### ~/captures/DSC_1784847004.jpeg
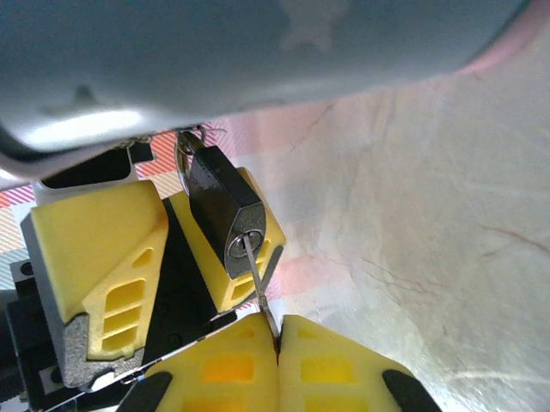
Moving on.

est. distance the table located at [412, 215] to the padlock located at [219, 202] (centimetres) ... 6.2
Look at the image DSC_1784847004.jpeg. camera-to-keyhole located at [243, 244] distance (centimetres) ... 11.4
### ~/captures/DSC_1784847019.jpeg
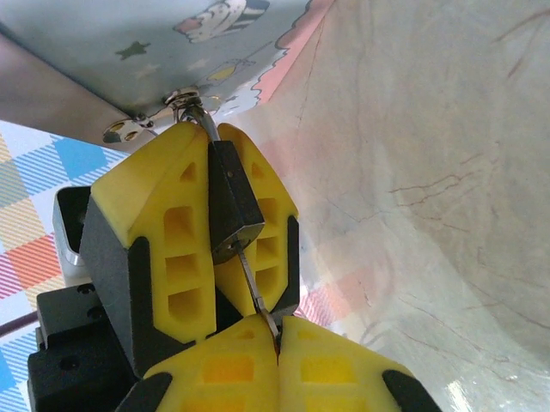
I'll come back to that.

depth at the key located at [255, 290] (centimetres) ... 10.2
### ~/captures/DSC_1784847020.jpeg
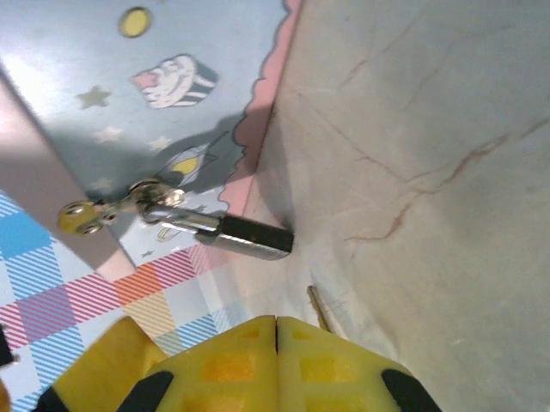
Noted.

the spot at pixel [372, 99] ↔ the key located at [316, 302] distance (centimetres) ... 8.2
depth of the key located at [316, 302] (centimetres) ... 12.4
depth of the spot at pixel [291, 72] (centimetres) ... 8.8
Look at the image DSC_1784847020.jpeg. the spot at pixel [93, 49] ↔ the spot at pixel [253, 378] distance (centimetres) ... 6.8
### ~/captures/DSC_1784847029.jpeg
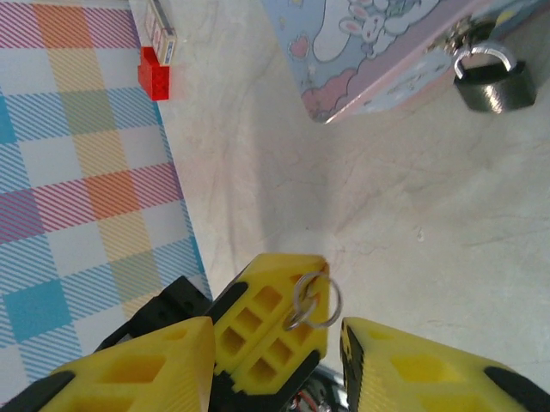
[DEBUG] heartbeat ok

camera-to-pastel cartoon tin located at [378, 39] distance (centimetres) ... 16.2
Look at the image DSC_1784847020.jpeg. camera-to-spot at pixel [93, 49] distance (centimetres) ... 6.1
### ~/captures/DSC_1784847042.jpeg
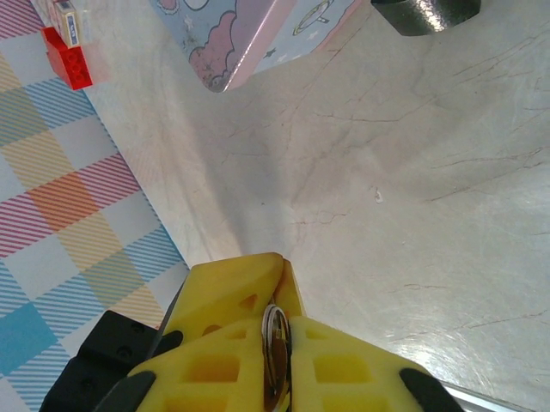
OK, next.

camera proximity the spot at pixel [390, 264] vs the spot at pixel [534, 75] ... spot at pixel [534, 75]
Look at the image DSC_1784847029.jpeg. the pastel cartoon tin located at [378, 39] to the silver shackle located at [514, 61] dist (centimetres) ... 6.4
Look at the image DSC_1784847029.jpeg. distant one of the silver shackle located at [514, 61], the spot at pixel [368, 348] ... silver shackle located at [514, 61]
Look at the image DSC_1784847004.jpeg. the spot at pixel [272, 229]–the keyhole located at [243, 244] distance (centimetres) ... 1.5
